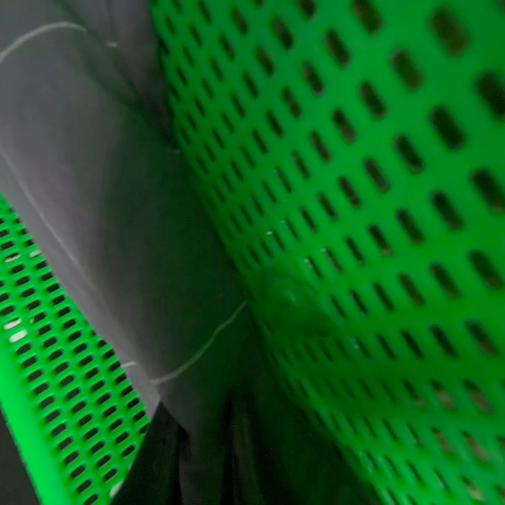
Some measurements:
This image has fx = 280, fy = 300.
| pre-approach end effector alignment for the basket located at (428, 220) | 3.8 centimetres right, 6.9 centimetres up |
